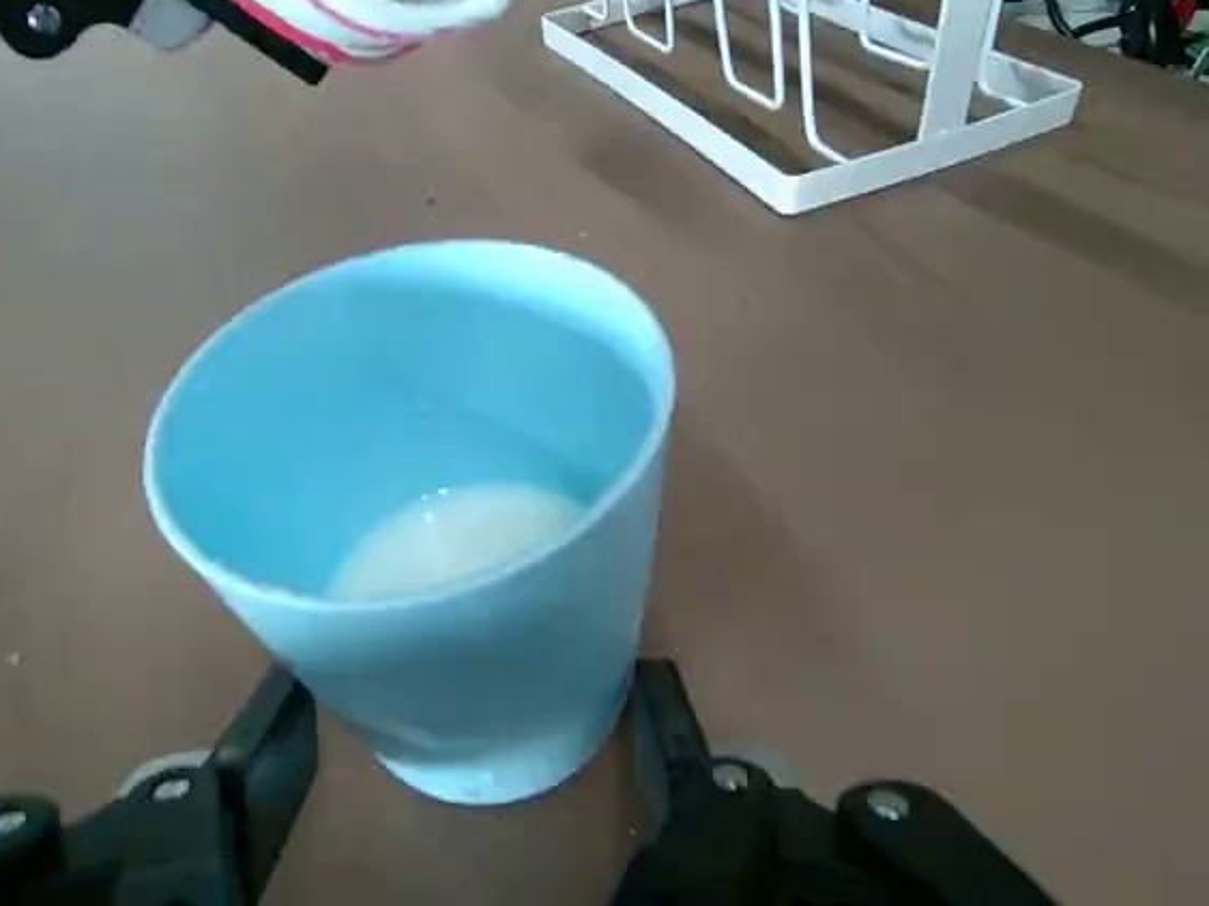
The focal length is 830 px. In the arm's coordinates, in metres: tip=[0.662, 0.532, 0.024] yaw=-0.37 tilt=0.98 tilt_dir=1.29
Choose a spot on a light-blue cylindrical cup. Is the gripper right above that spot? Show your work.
Light-blue cylindrical cup: at (428, 497)
Where the gripper would land: (496, 733)
Error right in the picture ≈ -0.012 m
Error up in the picture ≈ 0.038 m
Picture right, in the arm's axes = (cos(yaw), sin(yaw)) = (cos(-0.37), sin(-0.37)) = (0.932, -0.362)
Picture up, in the arm's axes = (-sin(yaw), cos(yaw)) = (0.362, 0.932)
Move = error right * picture right + error up * picture up = -0.012 * (0.932, -0.362) + 0.038 * (0.362, 0.932) = (0.003, 0.040) m
Goal = tip + move = (0.662, 0.532) + (0.003, 0.040) = (0.665, 0.572) m
Length of the move = sqrt(0.003^2 + 0.040^2) = 0.040 m
Lined up (within 0.02 m)? 0.040 >= 0.02, so no
